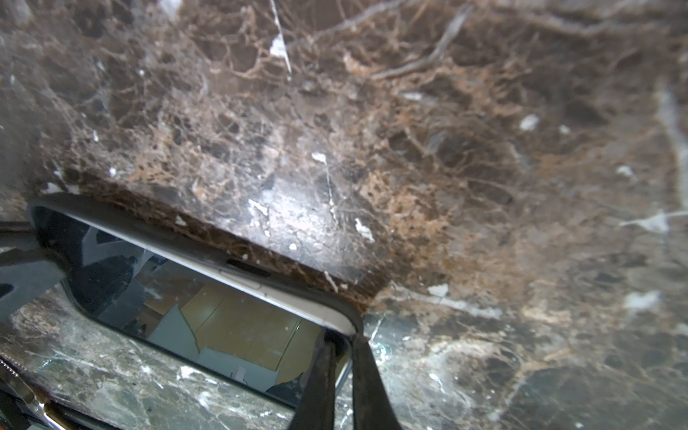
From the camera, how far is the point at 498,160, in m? The depth is 0.070 meters.
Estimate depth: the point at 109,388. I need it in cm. Estimated at 18.3 centimeters.
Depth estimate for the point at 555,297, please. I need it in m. Approximately 0.082 meters.
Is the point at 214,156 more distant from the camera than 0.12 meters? no
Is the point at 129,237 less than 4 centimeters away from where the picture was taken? no
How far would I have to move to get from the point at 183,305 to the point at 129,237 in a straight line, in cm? It comes to 3.7 centimeters.
